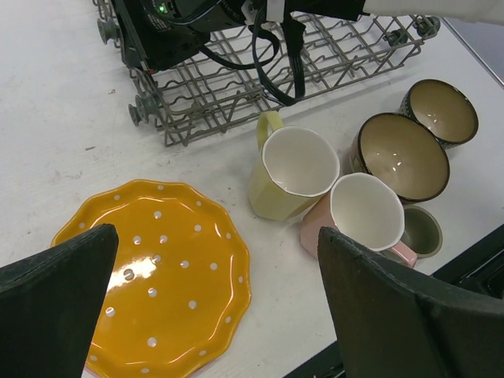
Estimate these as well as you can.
- Which way does the orange dotted plate located at (177, 298) have to go in the picture to reach the rack located at (198, 98)? Up or down?
a) down
b) up
- b)
- Hey, can you tell me whether the rack located at (198, 98) is closer to the camera or farther from it than the orange dotted plate located at (177, 298)?
a) closer
b) farther
- b)
- Is the gripper located right or left of the rack located at (198, 98) in the camera view?
a) left
b) right
- b)
